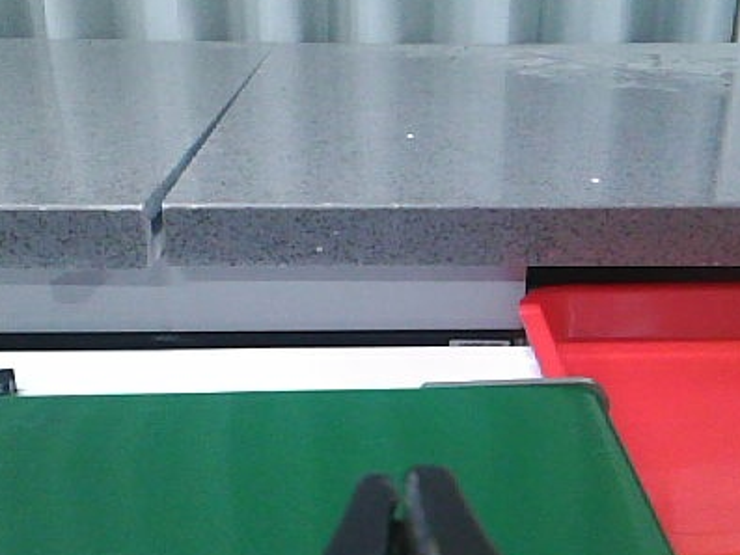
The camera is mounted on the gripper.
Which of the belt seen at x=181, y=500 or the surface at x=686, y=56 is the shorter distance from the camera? The belt seen at x=181, y=500.
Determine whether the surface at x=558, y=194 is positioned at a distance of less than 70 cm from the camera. Yes
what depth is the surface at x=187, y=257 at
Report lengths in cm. Around 53.9 cm.
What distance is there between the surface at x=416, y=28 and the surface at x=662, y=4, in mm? Around 295 mm, point to point.
